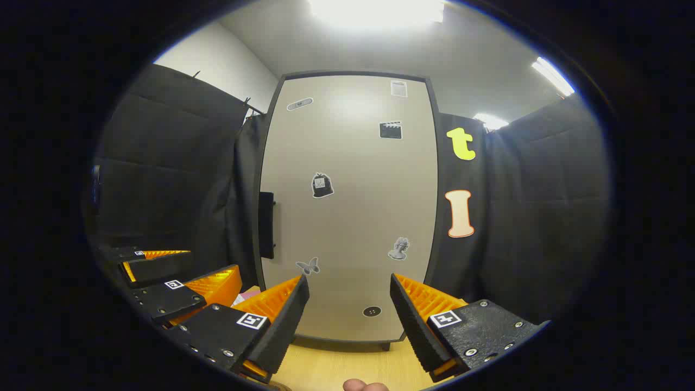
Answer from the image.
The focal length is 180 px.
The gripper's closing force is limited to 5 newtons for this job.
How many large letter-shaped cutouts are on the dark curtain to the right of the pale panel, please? Two cutouts
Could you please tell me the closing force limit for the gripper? The gripper's closing force is limited to 5 newtons.
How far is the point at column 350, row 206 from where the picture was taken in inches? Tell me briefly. Roughly 12.5 inches.
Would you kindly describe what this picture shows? A fisheye view shows black and orange gripper fingers in front of a pale upright panel with small picture stickers, flanked by dark curtains under bright ceiling lights.
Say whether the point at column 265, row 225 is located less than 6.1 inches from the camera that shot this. No
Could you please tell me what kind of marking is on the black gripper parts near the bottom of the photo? They carry small square black-and-white markers that look like printed codes.
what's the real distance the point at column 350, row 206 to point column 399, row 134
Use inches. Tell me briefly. That's roughly 7.4 inches.
